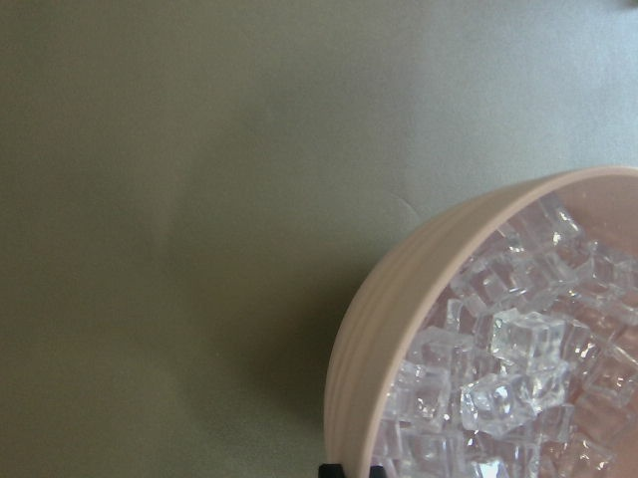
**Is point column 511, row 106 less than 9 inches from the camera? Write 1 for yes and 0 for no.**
0

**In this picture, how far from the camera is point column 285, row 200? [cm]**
about 22 centimeters

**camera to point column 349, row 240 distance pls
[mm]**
about 238 millimeters

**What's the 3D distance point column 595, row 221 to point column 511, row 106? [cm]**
about 11 centimeters

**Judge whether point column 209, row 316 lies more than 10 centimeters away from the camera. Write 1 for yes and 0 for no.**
1

